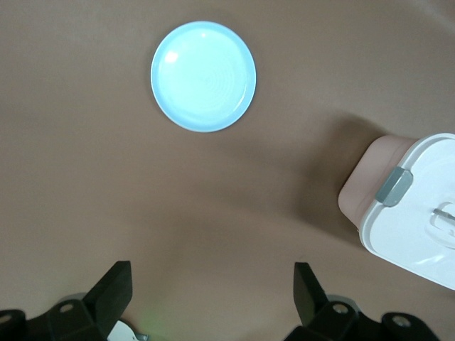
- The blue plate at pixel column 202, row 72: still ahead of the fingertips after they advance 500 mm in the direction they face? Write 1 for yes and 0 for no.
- 0
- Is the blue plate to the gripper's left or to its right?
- left
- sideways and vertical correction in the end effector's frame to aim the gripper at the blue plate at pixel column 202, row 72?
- 39 mm to the left, 214 mm up
